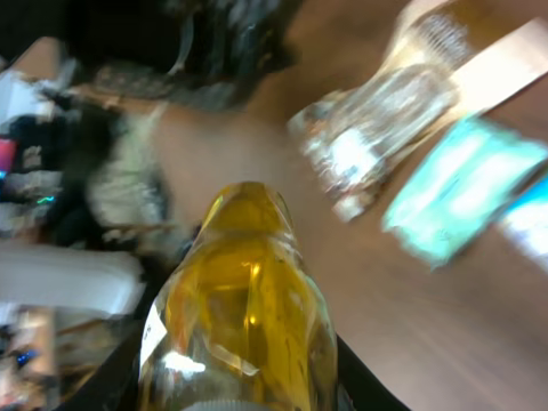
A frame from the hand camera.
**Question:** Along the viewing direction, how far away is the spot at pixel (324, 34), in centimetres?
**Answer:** Maybe 51.8 cm.

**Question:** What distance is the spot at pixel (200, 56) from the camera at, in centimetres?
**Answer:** 34.6 cm from the camera.

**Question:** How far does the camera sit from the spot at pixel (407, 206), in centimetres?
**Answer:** The spot at pixel (407, 206) sits about 35.8 cm away.

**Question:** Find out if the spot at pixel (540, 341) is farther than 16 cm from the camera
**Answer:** yep

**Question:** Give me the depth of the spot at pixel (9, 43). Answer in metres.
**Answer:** Estimated at 0.253 m.

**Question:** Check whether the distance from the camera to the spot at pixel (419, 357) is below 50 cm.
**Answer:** yep

